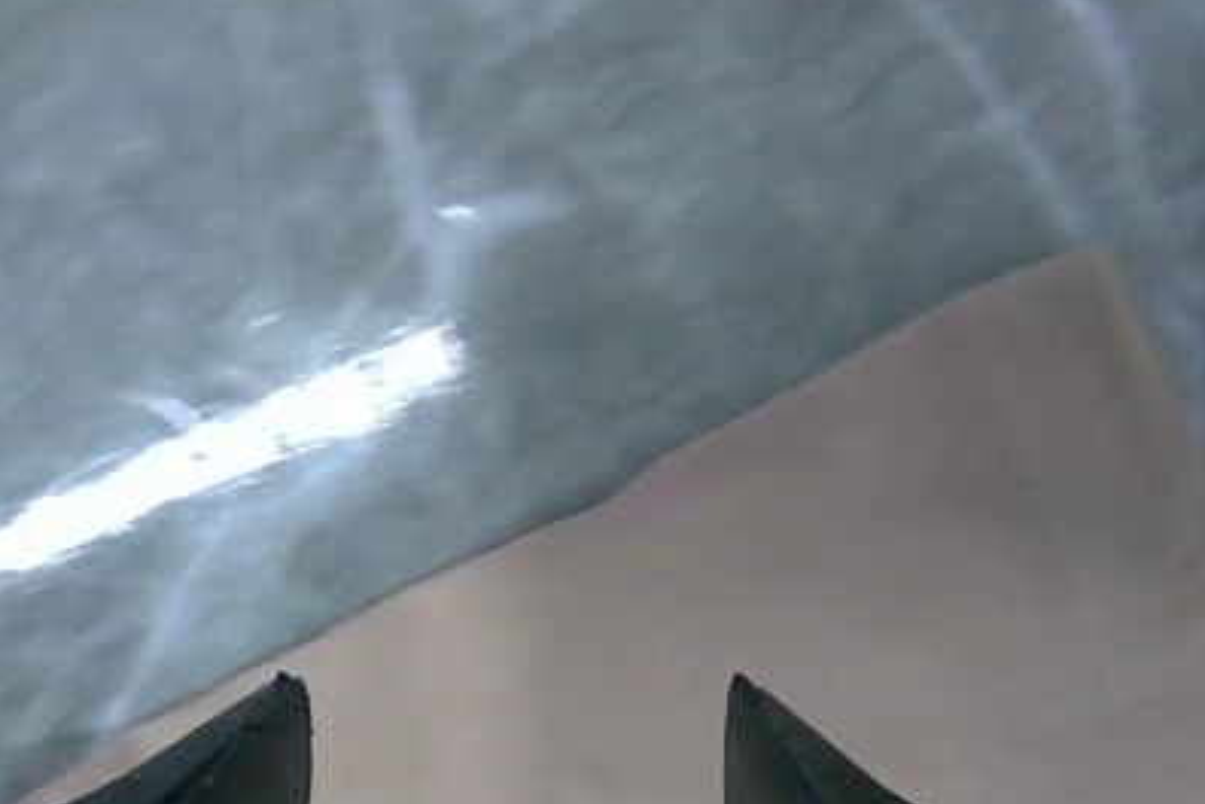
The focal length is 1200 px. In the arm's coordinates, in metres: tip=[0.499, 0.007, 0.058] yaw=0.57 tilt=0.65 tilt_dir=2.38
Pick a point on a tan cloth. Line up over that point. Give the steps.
Tan cloth: at (966, 546)
Where the gripper would land: (571, 614)
Error right in the picture ≈ 0.059 m
Error up in the picture ≈ 0.013 m
Picture right, in the arm's axes = (cos(yaw), sin(yaw)) = (cos(0.57), sin(0.57)) = (0.842, 0.540)
Picture up, in the arm's axes = (-sin(yaw), cos(yaw)) = (-0.540, 0.842)
Move = error right * picture right + error up * picture up = 0.059 * (0.842, 0.540) + 0.013 * (-0.540, 0.842) = (0.043, 0.043) m
Goal = tip + move = (0.499, 0.007) + (0.043, 0.043) = (0.542, 0.050) m
Distance to move = sqrt(0.043^2 + 0.043^2) = 0.061 m
Lined up before the move (within 0.02 m)? 0.061 >= 0.02, so no
